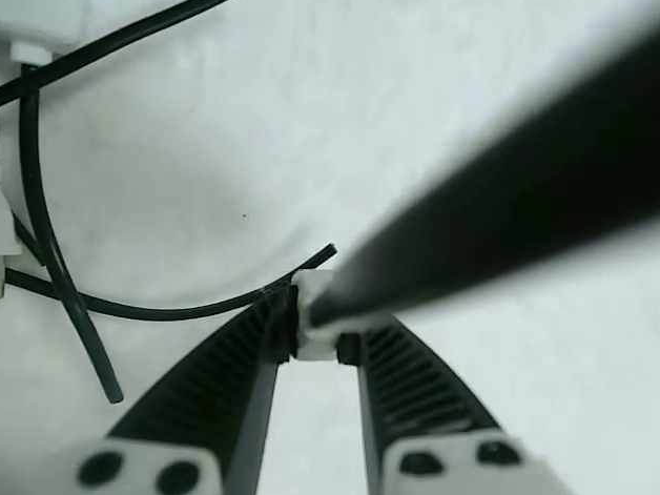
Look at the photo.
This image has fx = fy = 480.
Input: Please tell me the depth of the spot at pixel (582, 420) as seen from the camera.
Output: roughly 0.201 metres
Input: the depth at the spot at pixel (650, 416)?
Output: roughly 0.205 metres
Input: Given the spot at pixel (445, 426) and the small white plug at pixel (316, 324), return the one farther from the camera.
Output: the small white plug at pixel (316, 324)
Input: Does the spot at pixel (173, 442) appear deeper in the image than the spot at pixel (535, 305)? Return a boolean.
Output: false
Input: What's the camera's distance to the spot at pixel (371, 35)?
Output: roughly 0.179 metres
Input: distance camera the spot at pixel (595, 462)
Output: roughly 0.203 metres
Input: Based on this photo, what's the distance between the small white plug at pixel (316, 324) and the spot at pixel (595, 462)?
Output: roughly 0.157 metres
